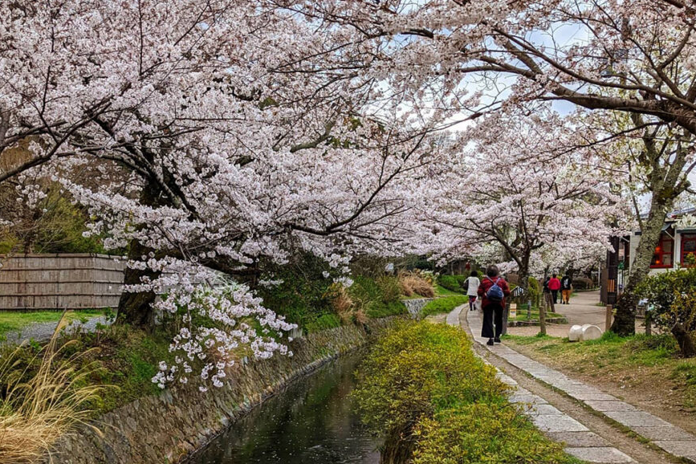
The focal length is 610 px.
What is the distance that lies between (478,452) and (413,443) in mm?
1326

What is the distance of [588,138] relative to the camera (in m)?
8.01

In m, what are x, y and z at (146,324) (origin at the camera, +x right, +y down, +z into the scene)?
(-2.94, 1.35, 8.83)

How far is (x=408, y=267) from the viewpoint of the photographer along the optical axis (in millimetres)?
40032

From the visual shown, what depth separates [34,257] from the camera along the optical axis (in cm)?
1359

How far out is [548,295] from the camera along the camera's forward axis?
929 inches

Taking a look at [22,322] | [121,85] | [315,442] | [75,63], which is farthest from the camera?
[22,322]

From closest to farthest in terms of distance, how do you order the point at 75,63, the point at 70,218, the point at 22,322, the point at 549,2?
the point at 549,2
the point at 75,63
the point at 22,322
the point at 70,218

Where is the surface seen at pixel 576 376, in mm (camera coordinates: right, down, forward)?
(3293, 2088, 8984)

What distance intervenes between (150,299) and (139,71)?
385 centimetres

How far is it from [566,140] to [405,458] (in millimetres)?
6581

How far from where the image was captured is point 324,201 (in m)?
9.37

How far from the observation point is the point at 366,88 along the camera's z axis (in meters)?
5.80

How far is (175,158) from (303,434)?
4.41 m

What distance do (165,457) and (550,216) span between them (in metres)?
11.8

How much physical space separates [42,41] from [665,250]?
22.5 m

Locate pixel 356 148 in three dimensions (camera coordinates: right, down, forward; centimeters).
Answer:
(18, -173, 1268)

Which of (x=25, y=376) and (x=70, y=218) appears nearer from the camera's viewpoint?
(x=25, y=376)

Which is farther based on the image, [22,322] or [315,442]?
[22,322]

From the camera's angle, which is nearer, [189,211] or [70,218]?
[189,211]

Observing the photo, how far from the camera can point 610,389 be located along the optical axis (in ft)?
26.0

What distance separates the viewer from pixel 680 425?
594 centimetres

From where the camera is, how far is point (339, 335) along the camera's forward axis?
17.0 meters
